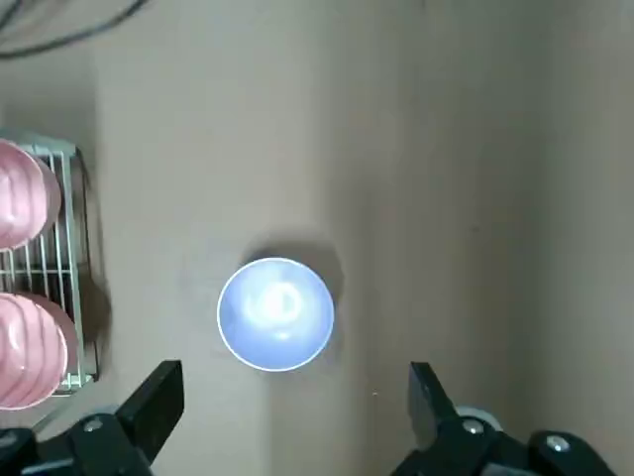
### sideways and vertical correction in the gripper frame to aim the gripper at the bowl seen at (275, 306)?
It's 53mm left and 74mm down in the gripper's frame.

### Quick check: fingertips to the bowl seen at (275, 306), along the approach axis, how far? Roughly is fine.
335mm in the pointing direction.

